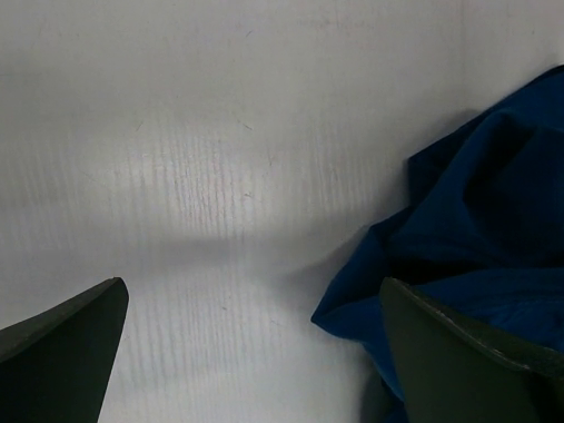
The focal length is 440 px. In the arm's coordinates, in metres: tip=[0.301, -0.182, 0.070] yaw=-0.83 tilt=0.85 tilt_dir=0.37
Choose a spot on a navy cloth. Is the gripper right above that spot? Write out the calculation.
Navy cloth: at (502, 232)
Spot straight below the gripper: (203, 262)
Error right in the image: about 0.140 m
Error up in the image: about 0.013 m
Image right, in the arm's axes = (cos(yaw), sin(yaw)) = (cos(-0.83), sin(-0.83)) = (0.675, -0.738)
Image up, in the arm's axes = (-sin(yaw), cos(yaw)) = (0.738, 0.675)
Move = error right * image right + error up * image up = 0.140 * (0.675, -0.738) + 0.013 * (0.738, 0.675) = (0.104, -0.095) m
Goal = tip + move = (0.301, -0.182) + (0.104, -0.095) = (0.405, -0.277) m
Length of the move = sqrt(0.104^2 + (-0.095)^2) = 0.141 m
Lined up (within 0.02 m)? 0.141 >= 0.02, so no
